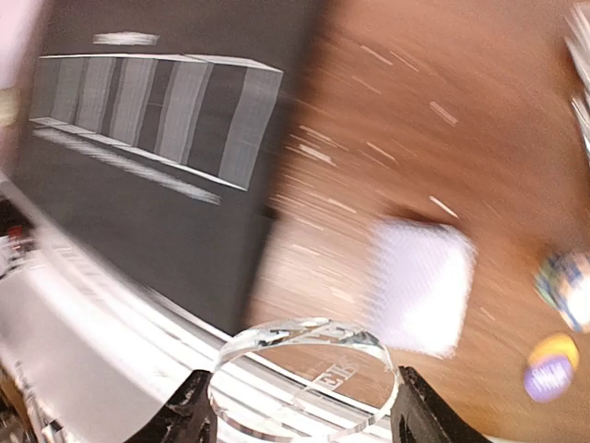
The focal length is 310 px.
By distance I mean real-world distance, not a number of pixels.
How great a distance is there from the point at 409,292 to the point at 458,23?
0.21 meters

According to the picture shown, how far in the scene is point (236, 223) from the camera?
10.30 inches

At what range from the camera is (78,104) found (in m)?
0.32

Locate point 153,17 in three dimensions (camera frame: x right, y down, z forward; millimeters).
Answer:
(-161, -222, 270)

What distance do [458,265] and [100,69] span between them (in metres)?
0.43

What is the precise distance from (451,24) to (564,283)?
8.45 inches

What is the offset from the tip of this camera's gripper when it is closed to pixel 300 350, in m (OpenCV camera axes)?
(-0.001, -0.014, 0.000)

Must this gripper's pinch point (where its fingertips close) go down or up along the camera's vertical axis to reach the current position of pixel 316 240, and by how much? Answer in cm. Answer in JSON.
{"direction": "up", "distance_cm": 3.8}

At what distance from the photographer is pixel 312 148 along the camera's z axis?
24.2 cm

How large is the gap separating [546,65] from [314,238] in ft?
0.80

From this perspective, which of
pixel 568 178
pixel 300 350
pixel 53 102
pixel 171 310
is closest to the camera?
pixel 300 350

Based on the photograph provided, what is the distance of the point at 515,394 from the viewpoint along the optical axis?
0.21 metres

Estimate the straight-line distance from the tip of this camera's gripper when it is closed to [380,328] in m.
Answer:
0.13

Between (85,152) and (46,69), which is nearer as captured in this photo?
(85,152)

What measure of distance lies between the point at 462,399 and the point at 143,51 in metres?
0.47

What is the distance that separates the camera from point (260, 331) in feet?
0.31

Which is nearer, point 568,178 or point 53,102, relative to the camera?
point 568,178

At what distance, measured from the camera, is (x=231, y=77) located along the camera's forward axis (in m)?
0.25

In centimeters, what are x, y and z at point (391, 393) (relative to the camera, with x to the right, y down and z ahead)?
(2.9, 5.4, 8.5)

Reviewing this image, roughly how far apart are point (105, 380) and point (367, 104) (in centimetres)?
49.9

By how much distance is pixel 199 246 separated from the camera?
0.28 meters

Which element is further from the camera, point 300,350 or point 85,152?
point 85,152

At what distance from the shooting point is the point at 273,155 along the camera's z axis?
0.25m

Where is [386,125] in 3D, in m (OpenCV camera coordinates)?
(0.066, -0.071, 0.222)

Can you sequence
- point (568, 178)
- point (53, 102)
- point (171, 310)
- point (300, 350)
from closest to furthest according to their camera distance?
point (300, 350)
point (568, 178)
point (171, 310)
point (53, 102)

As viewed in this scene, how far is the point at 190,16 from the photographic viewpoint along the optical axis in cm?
25.6

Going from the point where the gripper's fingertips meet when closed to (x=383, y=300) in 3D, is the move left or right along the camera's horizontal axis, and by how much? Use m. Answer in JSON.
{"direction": "right", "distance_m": 0.057}
